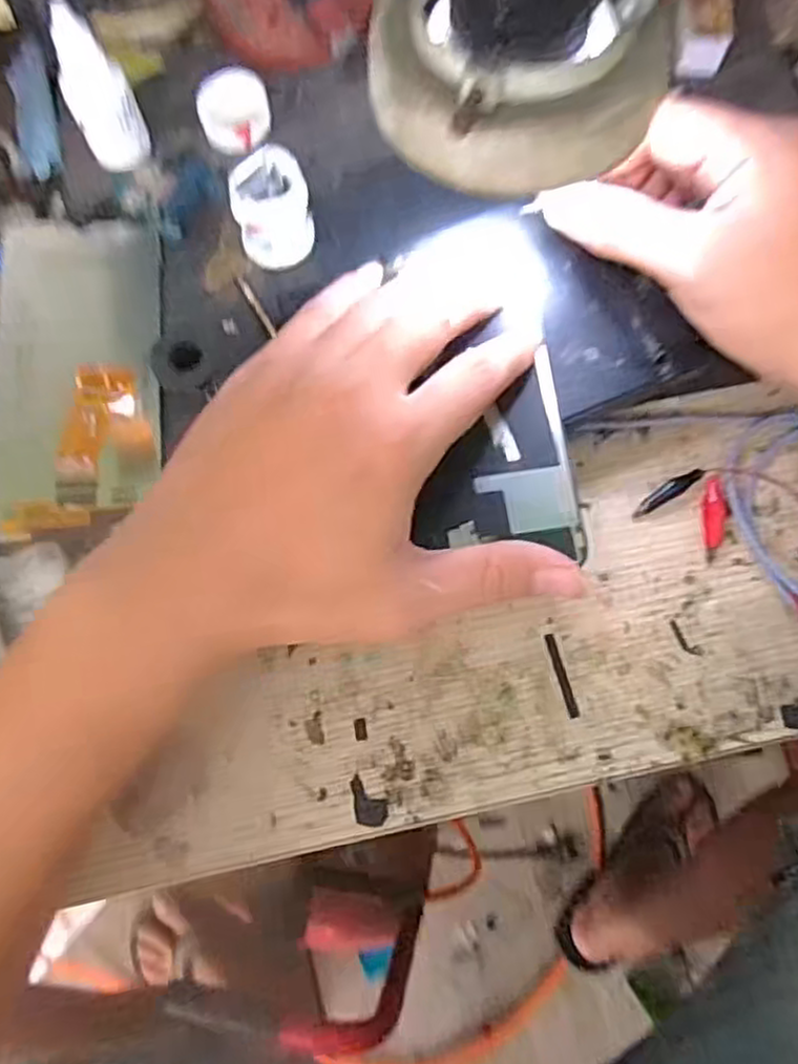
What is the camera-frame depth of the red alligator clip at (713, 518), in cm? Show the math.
Opposite edges: (712, 475), (712, 560)
True size parallel to the image plane ≈ 3.8 cm
Size in pixels = 560 − 475 = 85 px
Focal length ≈ 760 px
Distance = focal length × true size ÷ size in pixels = 760 × 3.8 ÷ 85 = 34.0 cm
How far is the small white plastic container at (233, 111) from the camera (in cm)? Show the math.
Opposite edges: (234, 66), (234, 156)
True size parallel to the image plane ≈ 4.5 cm
Size in pixels = 156 − 66 = 90 px
Distance = focal length × true size ÷ size in pixels = 760 × 4.5 ÷ 90 = 38.0 cm
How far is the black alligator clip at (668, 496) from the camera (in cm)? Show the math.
Opposite edges: (632, 516), (706, 471)
True size parallel to the image plane ≈ 3.9 cm
Size in pixels = √((706 − 632)² + (516 − 471)²) = 87 px
Distance = focal length × true size ÷ size in pixels = 760 × 3.9 ÷ 87 = 34.1 cm
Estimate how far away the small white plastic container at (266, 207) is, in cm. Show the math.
Opposite edges: (255, 150), (292, 268)
True size parallel to the image plane ≈ 5.7 cm
Size in pixels = √((292 − 255)² + (268 − 150)²) = 124 px
Distance = focal length × true size ÷ size in pixels = 760 × 5.7 ÷ 124 = 34.9 cm
